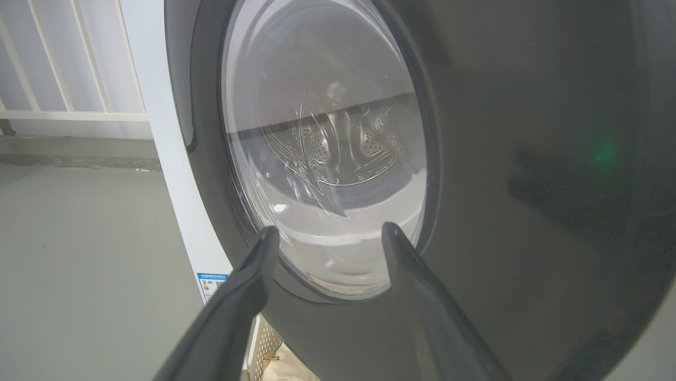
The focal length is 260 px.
Operator: Which is nearest the camera out of pixel column 121, row 260 and pixel column 148, row 215?
Options: pixel column 121, row 260 | pixel column 148, row 215
Robot: pixel column 121, row 260
Operator: what's the real distance pixel column 109, row 140 to pixel column 148, row 215
Options: 604 millimeters | 1081 millimeters
Robot: 604 millimeters
Operator: is the camera less than 2000 millimeters away from pixel column 109, row 140
Options: Yes | No
Robot: Yes
Operator: Does pixel column 181, row 229 lie farther from the camera than pixel column 83, row 107?
Options: Yes | No
Robot: No
Operator: i need the depth for pixel column 152, row 206
Options: 1671 millimeters | 516 millimeters | 928 millimeters | 286 millimeters
Robot: 928 millimeters
